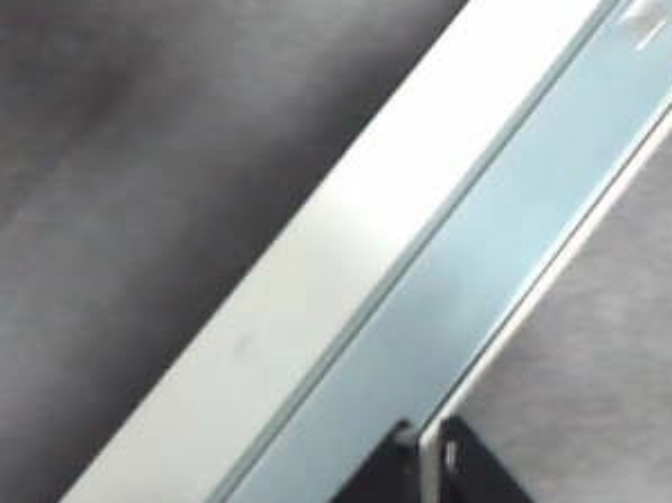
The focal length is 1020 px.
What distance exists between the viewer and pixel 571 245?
16.1 cm

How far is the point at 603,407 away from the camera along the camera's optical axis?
19.8 cm

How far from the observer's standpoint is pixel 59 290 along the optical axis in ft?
0.71

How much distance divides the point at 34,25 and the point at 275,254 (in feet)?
0.32

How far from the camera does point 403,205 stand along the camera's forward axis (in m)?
0.17

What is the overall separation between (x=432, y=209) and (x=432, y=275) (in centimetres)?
1.1

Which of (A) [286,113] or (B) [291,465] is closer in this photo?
(B) [291,465]

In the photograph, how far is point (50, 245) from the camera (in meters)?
0.22

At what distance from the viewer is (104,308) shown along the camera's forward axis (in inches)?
8.47

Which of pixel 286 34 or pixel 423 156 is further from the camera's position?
pixel 286 34

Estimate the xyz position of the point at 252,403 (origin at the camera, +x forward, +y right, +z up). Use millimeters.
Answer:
(163, -13, -24)

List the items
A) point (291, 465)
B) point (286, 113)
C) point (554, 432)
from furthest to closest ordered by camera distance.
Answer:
point (286, 113) > point (554, 432) > point (291, 465)

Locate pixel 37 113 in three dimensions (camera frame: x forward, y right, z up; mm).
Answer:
(227, -64, 30)

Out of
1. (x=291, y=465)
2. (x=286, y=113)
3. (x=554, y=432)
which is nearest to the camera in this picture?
(x=291, y=465)

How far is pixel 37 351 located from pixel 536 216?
0.11 m

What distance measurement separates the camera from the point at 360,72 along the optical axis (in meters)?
0.22

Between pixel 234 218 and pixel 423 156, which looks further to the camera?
pixel 234 218

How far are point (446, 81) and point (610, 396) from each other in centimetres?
7.2

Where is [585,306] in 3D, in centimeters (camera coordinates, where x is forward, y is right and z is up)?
(20.3, 5.0, -1.1)

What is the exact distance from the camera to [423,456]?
0.393 feet

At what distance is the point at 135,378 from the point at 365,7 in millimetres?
92

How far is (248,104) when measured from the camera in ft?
0.72

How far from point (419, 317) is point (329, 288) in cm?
1.6
